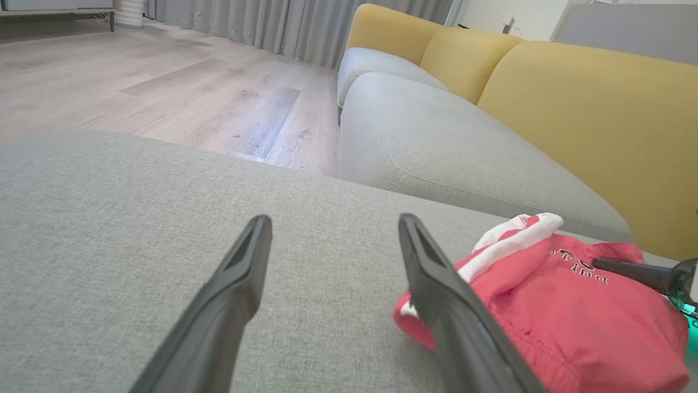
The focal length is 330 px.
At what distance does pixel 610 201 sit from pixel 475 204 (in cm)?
43.7

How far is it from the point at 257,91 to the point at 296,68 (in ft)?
3.454

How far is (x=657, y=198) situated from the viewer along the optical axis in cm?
68.4

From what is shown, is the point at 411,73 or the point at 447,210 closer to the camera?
the point at 447,210

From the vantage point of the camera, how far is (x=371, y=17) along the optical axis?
2.508 metres

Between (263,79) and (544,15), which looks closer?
(544,15)

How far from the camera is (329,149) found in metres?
1.459

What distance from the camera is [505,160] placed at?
0.705 meters

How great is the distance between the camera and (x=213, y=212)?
0.838ft

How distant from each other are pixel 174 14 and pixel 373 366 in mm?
3913

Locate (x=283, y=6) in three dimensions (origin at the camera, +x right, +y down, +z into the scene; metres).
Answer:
(-0.645, -1.876, 3.152)

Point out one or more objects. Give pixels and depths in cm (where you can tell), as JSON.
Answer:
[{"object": "grey sofa seat", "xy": [438, 138], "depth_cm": 71.1}, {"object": "garment", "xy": [571, 324]}]

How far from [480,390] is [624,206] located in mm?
911

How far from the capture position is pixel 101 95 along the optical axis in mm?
1271

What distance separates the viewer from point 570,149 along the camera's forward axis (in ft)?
3.099

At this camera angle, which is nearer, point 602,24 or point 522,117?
point 522,117

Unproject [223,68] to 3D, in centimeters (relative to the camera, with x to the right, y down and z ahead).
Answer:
(-85.6, -87.1, 216.3)

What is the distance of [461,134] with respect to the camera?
0.778 metres
